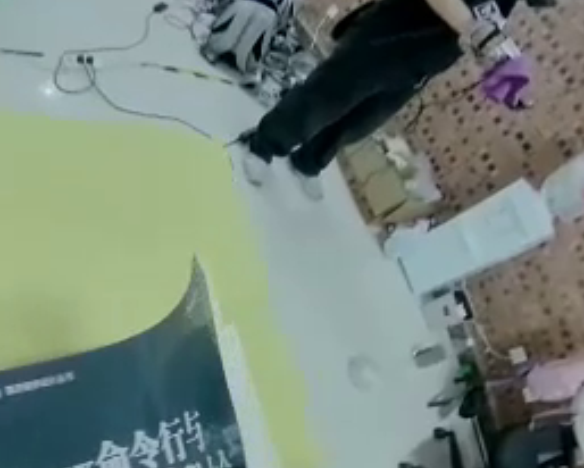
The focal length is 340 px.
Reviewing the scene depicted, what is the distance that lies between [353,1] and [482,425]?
3.386 m

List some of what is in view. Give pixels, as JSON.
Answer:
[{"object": "cover", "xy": [101, 441]}]

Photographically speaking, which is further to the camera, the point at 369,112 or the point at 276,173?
the point at 276,173

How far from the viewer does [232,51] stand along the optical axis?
198.4 centimetres

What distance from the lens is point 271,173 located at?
178.5 centimetres

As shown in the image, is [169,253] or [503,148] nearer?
[169,253]

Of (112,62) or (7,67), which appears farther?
(112,62)

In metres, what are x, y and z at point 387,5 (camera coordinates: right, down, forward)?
(0.350, -0.816, 1.153)

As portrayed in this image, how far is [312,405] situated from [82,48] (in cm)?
190.8

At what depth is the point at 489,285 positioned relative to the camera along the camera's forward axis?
208.6 centimetres

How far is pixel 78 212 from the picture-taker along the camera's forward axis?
0.245 meters

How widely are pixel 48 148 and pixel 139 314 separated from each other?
0.555 feet

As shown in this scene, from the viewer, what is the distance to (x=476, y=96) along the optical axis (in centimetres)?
217.0

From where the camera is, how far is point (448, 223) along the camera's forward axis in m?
1.983

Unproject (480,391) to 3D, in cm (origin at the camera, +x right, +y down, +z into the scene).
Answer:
(110.2, 84.7, 172.7)

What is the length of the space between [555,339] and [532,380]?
519 mm

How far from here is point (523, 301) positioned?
192.9 cm

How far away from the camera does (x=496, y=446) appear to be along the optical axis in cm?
119.0
